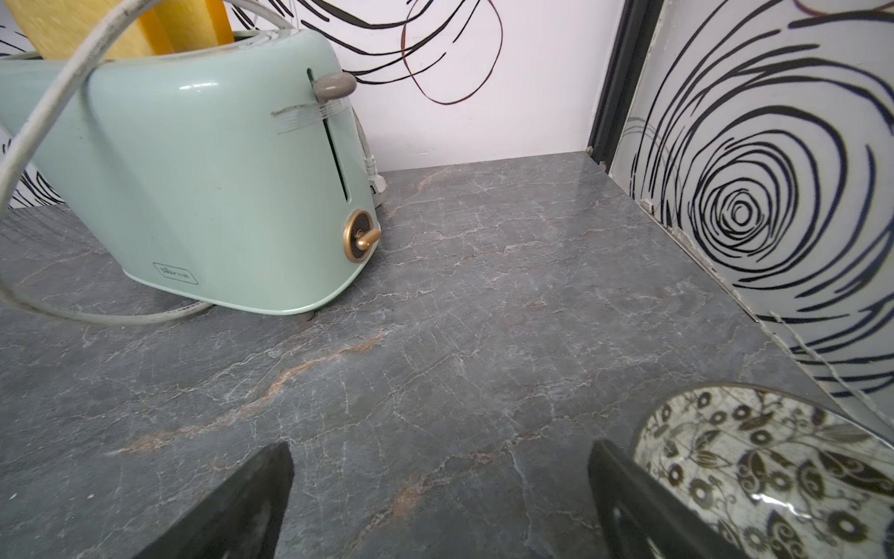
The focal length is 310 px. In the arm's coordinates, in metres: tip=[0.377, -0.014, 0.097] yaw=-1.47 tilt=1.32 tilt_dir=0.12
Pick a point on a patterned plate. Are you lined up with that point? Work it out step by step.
Patterned plate: at (755, 473)
Going straight down, the gripper lands at: (450, 536)
Gap right in the picture ≈ 0.137 m
Gap up in the picture ≈ 0.015 m
Picture right, in the arm's axes = (cos(yaw), sin(yaw)) = (cos(-1.47), sin(-1.47)) = (0.101, -0.995)
Picture up, in the arm's axes = (-sin(yaw), cos(yaw)) = (0.995, 0.101)
Move = gap right × picture right + gap up × picture up = 0.137 × (0.101, -0.995) + 0.015 × (0.995, 0.101) = (0.029, -0.135) m
Goal = tip + move = (0.377, -0.014) + (0.029, -0.135) = (0.406, -0.149) m
Distance to move = √(0.029² + (-0.135)²) = 0.138 m
Lined up (within 0.02 m)? 0.138 ≥ 0.02, so no
